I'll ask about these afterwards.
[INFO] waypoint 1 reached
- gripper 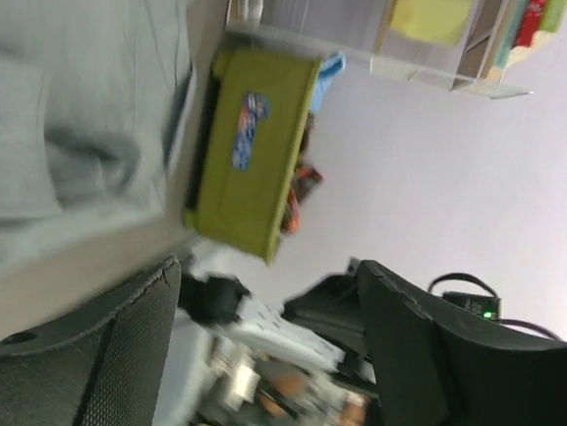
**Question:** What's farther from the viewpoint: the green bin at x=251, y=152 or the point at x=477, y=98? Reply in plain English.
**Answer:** I think the point at x=477, y=98.

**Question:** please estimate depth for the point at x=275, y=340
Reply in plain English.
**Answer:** 63.1 centimeters, roughly.

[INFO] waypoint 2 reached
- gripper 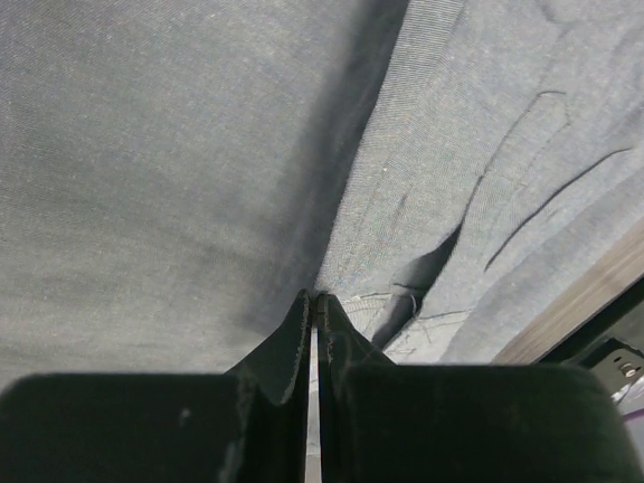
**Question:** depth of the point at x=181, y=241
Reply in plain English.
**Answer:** Roughly 15.3 centimeters from the viewpoint.

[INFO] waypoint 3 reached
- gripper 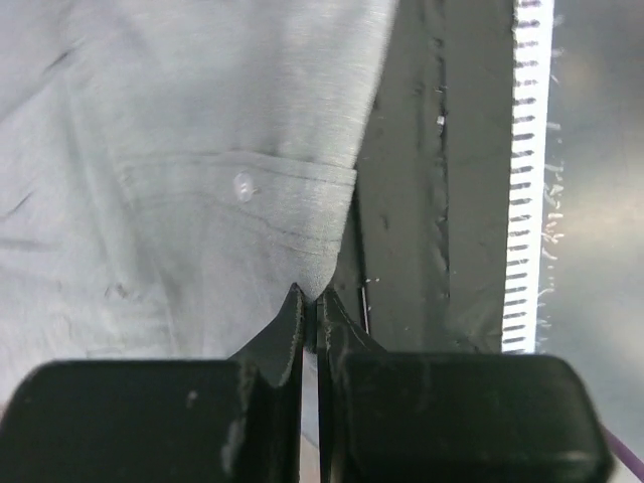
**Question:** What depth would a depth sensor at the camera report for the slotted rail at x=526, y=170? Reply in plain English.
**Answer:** Close to 26.2 centimeters.

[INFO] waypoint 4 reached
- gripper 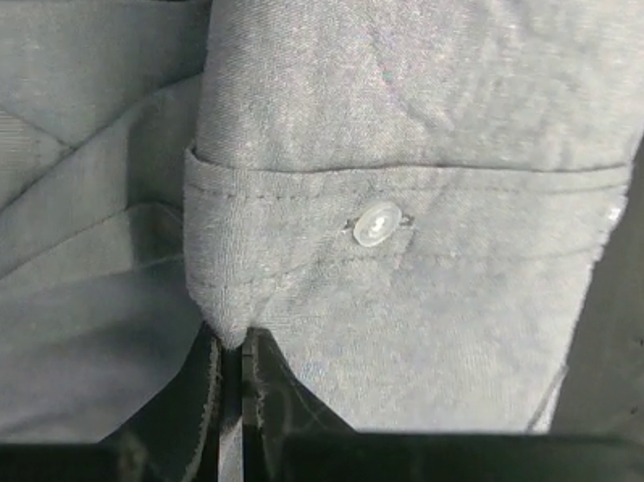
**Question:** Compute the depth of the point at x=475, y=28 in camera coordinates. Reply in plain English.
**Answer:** Looks like 15.5 centimeters.

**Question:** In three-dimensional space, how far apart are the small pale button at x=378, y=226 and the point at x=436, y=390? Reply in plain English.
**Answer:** Close to 6.0 centimeters.

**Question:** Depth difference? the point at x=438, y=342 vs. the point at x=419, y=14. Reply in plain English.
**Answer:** 3.9 centimeters more distance.

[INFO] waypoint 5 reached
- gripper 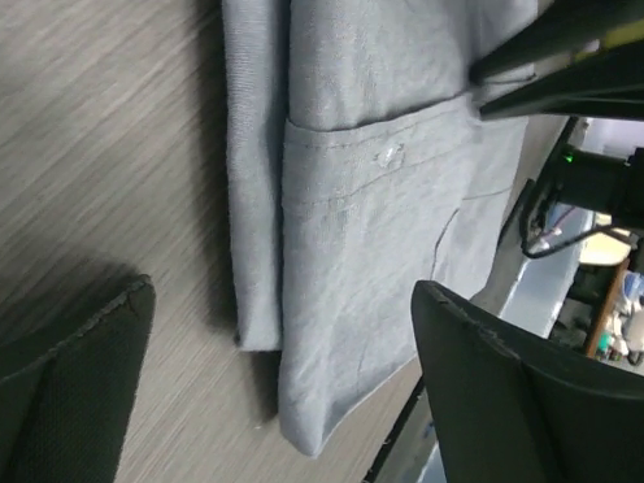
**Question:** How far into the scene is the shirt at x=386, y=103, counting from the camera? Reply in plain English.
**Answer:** The shirt at x=386, y=103 sits about 18.1 centimeters away.

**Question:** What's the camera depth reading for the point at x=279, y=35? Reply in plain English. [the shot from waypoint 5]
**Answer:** Maybe 14.3 centimeters.

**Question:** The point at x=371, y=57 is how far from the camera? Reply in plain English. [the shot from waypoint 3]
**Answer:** Roughly 23.0 centimeters.

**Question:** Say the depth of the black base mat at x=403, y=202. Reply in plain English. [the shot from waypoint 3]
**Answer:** It's about 26.5 centimeters away.

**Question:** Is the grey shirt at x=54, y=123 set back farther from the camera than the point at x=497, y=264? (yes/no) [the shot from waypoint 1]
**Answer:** no

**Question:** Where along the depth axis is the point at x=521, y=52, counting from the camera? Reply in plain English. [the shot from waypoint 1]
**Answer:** 52.7 centimeters.

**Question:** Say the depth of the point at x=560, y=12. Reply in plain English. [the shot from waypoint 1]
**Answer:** Maybe 49.2 centimeters.

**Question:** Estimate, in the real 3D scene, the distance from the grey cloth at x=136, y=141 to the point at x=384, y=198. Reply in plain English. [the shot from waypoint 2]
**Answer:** It comes to 8.0 centimeters.

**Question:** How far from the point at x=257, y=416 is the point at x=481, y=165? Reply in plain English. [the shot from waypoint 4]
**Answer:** Approximately 10.7 centimeters.

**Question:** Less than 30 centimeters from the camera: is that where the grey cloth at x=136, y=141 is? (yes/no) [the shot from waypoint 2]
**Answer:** yes

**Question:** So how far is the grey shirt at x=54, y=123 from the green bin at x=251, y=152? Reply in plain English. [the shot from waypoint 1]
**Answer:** Best guess: 29.9 centimeters.

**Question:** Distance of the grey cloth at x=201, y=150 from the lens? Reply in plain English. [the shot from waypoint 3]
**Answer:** About 24.1 centimeters.

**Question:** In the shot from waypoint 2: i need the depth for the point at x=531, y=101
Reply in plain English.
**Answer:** Around 15.2 centimeters.

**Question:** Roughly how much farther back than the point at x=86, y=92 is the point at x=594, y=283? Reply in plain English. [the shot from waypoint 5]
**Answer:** Around 276.1 centimeters, I think.

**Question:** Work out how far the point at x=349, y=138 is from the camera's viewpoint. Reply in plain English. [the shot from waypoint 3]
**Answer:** Somewhere near 24.3 centimeters.

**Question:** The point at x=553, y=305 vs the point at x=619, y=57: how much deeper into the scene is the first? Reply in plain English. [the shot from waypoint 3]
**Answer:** 5.4 centimeters behind.

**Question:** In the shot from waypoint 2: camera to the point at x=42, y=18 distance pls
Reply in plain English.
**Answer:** Depth: 10.3 centimeters.

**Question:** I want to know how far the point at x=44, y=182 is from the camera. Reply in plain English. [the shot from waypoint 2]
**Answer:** About 12.7 centimeters from the camera.

